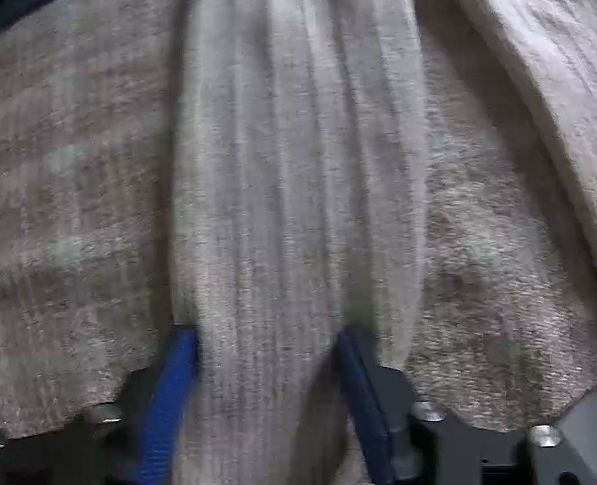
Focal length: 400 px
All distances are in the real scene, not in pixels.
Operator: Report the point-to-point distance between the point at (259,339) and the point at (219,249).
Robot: 3.1 cm
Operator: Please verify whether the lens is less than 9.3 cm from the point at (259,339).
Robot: no
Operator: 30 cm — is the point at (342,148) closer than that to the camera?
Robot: yes
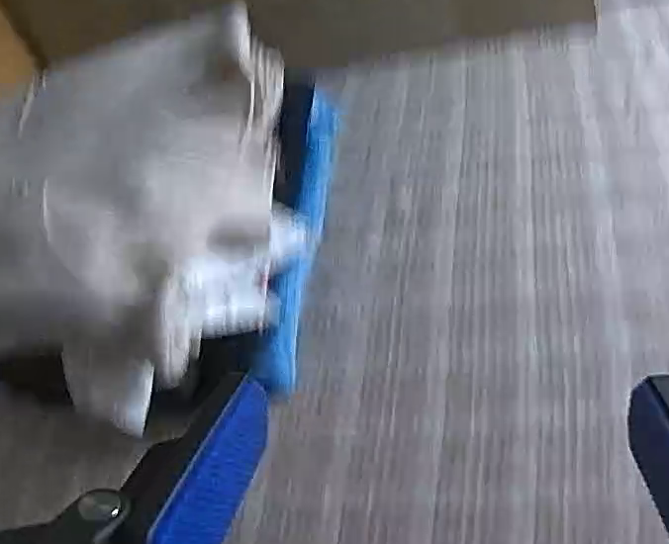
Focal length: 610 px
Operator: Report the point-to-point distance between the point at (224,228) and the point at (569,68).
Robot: 34.4 cm
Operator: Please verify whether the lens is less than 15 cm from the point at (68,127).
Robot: no
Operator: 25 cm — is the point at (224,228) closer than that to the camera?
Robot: no
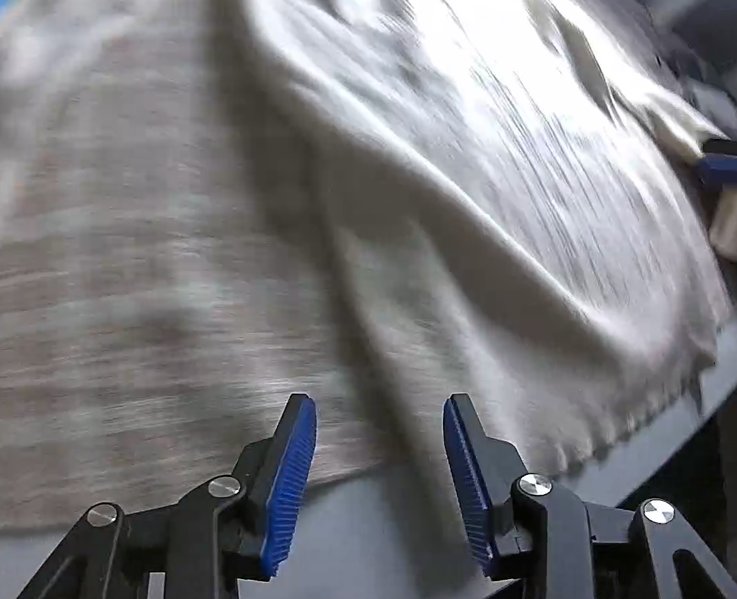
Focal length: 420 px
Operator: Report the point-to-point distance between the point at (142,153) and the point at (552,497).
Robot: 18.6 cm
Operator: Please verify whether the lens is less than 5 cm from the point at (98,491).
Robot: no
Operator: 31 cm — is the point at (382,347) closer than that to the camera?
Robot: yes
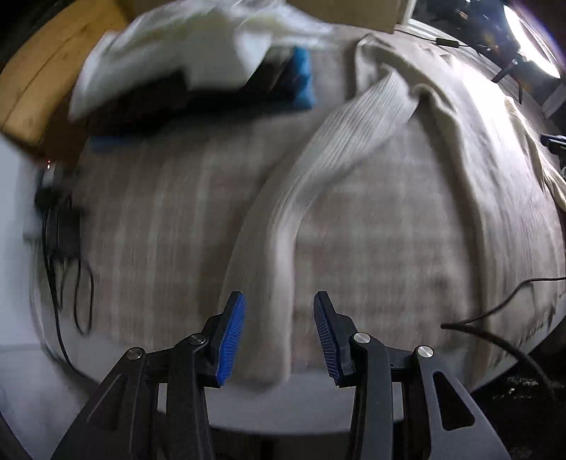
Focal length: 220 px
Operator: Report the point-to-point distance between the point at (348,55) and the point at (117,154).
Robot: 35.0 cm
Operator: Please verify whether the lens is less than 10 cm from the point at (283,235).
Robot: no
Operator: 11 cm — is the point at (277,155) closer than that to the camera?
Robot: no
